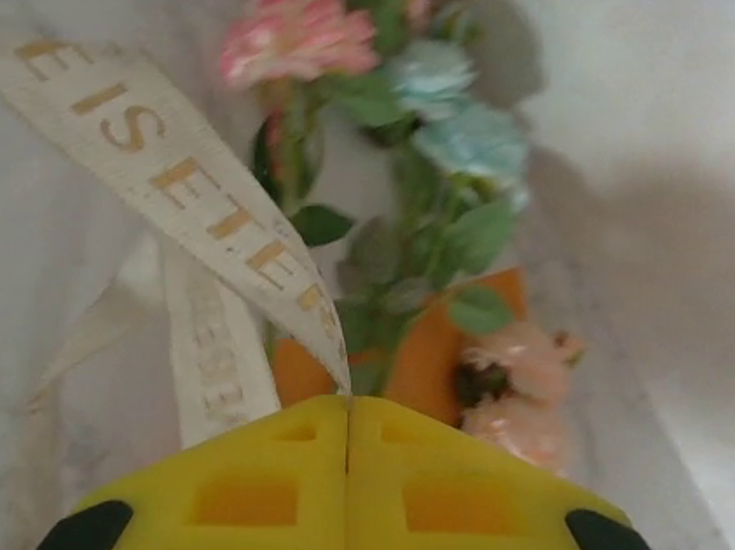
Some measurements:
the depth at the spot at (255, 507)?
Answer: 7.5 centimetres
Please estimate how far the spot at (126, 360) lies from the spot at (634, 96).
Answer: 31.9 centimetres
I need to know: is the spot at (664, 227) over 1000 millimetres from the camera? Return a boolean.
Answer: false
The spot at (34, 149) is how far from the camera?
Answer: 29.8 centimetres
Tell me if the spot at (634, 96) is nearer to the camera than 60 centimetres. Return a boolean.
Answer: true
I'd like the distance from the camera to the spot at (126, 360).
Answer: 32.8 centimetres
